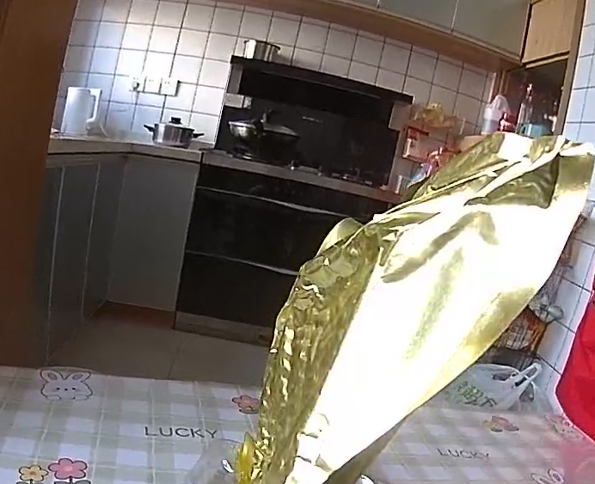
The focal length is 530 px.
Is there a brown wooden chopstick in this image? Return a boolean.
false

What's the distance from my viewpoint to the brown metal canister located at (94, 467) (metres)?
No brown metal canister in view, so I can't say.

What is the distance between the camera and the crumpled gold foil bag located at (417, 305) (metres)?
~0.09 m

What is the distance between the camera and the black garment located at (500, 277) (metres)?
There isn't a black garment in this view.

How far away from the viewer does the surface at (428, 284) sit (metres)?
~0.09 m

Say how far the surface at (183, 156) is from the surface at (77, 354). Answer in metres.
~0.92 m

